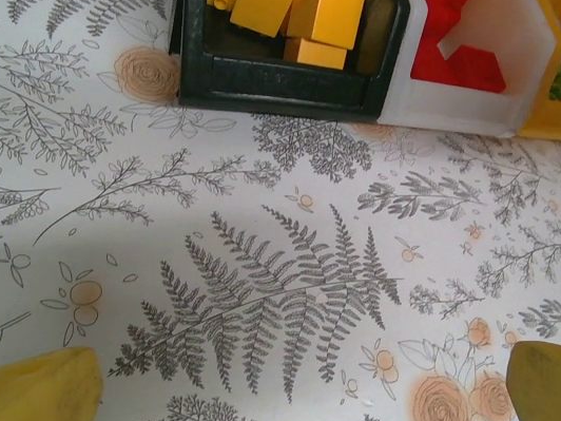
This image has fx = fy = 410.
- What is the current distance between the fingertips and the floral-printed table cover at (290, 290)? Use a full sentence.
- The distance separating the floral-printed table cover at (290, 290) from the fingertips is 12.7 centimeters.
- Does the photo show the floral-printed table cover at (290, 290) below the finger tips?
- No.
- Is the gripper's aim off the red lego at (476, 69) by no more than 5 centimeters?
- no
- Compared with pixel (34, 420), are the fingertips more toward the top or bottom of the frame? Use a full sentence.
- The fingertips are nearer the top of the frame than pixel (34, 420).
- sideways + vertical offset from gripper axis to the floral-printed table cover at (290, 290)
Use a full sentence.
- Move the gripper 0.5 centimeters to the left and 6.2 centimeters down.
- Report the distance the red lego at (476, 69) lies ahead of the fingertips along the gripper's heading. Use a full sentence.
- The approach depth from the fingertips to the red lego at (476, 69) is about 23.3 centimeters.
